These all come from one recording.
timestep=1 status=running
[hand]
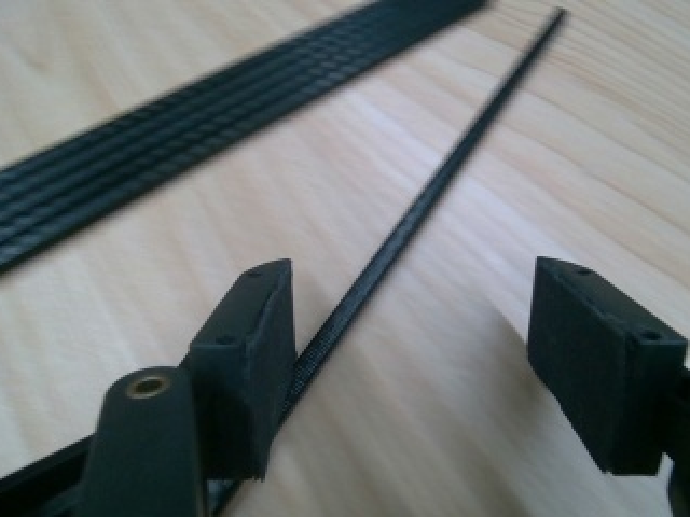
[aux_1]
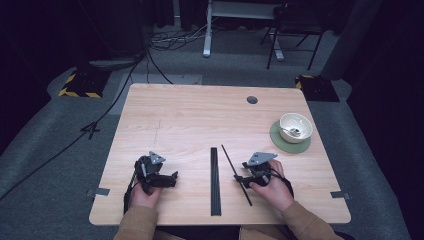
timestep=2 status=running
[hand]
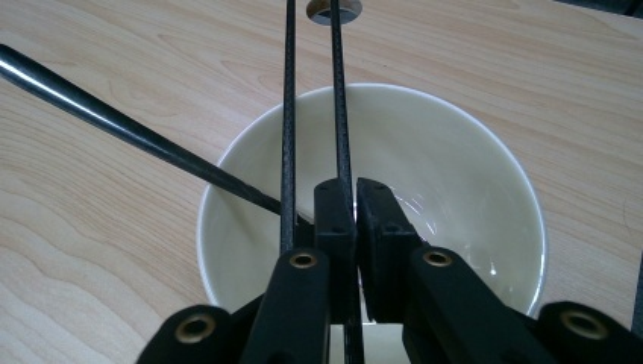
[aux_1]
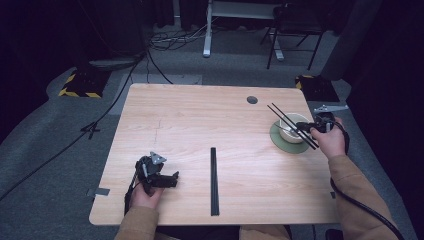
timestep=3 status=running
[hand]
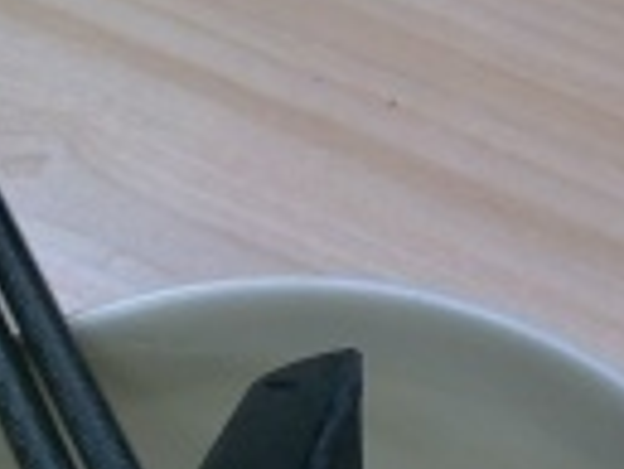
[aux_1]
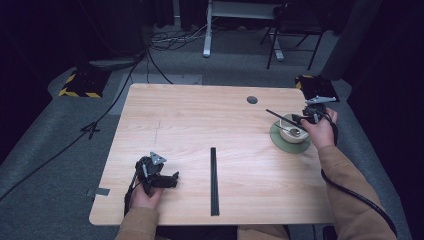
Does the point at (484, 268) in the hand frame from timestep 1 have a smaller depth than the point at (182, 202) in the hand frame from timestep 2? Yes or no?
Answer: Yes
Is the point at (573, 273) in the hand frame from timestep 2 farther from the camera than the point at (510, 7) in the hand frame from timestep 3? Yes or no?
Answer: No
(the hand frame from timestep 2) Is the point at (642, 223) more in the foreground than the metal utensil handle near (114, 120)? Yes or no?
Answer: No
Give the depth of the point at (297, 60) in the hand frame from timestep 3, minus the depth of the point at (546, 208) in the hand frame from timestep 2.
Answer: 6.0 centimetres
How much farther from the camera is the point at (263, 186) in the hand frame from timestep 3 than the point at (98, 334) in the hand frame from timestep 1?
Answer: 11.2 centimetres
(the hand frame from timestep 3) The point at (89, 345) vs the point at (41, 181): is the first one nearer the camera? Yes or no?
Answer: Yes
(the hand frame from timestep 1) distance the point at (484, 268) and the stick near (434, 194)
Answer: Roughly 2.5 centimetres
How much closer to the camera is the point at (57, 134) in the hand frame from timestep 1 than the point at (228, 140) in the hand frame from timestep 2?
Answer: 8.5 centimetres
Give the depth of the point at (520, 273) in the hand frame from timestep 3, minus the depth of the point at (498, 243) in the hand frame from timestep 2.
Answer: 8.4 centimetres
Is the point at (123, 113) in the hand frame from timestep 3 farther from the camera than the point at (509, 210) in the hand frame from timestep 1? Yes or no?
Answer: Yes
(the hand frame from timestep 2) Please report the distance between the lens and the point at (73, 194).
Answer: Roughly 21.5 centimetres
